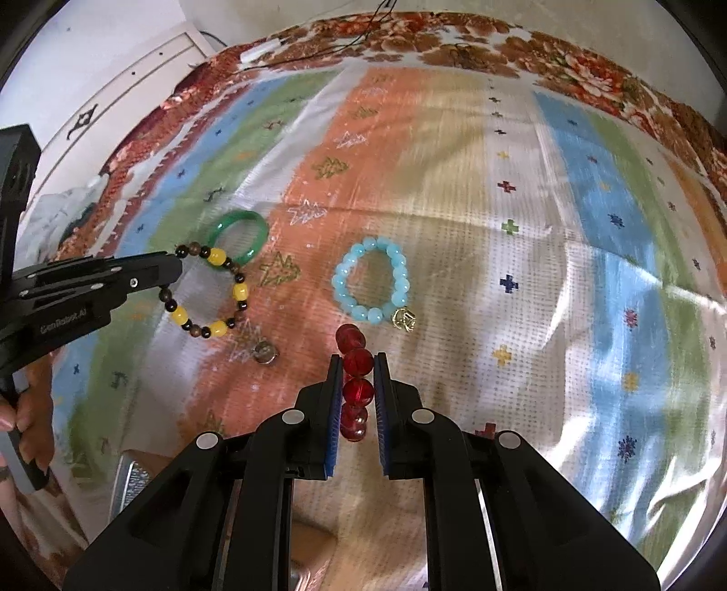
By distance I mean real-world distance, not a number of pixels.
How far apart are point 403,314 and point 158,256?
0.567 feet

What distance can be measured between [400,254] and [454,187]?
96 millimetres

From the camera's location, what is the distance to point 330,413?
8.1cm

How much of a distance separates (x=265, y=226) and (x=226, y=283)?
0.227ft

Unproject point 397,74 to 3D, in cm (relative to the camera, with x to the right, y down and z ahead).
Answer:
(6.6, -41.3, 39.2)

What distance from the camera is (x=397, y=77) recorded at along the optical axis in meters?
0.384

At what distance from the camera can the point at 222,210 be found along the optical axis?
0.284 metres

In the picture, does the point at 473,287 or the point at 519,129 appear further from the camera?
the point at 519,129

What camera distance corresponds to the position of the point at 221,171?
0.325 metres

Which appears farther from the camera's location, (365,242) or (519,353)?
(365,242)

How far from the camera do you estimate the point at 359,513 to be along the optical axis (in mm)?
143

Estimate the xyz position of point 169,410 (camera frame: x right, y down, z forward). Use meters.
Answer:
(-0.169, 0.099, 0.188)

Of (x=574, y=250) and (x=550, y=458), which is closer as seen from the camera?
(x=550, y=458)

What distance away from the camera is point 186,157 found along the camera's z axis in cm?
37.8

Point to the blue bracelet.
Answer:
(371, 283)

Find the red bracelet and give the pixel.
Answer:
(356, 362)

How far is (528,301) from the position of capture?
0.188 m

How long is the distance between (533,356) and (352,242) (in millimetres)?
173

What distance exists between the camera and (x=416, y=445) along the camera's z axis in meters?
0.071
